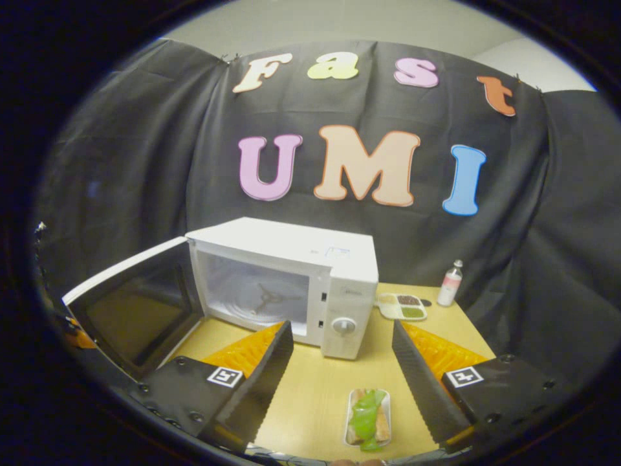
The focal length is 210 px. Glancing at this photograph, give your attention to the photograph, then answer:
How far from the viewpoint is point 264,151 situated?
2.646 feet

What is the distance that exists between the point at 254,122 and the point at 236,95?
0.793ft

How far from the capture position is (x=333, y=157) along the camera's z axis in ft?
2.45

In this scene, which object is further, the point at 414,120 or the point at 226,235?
the point at 414,120

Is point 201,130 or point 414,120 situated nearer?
point 414,120

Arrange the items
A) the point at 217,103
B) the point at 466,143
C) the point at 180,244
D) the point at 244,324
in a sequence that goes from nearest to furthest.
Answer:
1. the point at 180,244
2. the point at 244,324
3. the point at 466,143
4. the point at 217,103

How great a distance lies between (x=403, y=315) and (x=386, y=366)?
0.773 feet

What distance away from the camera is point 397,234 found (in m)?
0.75

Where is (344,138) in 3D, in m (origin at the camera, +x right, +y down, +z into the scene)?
(0.117, -0.412, 0.717)

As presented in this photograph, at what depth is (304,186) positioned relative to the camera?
31.70 inches

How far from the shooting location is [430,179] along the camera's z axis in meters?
0.66

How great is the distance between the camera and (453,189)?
25.15 inches

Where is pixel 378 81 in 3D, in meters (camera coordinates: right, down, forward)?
(0.244, -0.732, 0.620)

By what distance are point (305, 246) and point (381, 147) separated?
0.53 metres

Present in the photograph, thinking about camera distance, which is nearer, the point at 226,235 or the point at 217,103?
the point at 226,235

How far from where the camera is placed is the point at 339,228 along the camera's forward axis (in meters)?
0.81

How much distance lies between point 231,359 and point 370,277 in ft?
0.94

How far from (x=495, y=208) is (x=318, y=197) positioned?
2.428ft

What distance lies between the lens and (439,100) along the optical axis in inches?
22.03

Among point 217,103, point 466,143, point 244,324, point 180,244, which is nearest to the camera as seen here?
point 180,244

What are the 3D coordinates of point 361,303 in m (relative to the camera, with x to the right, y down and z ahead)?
(0.087, 0.143, 0.340)

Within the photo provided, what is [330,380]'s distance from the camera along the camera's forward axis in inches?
13.32

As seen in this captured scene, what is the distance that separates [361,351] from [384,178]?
2.141 feet
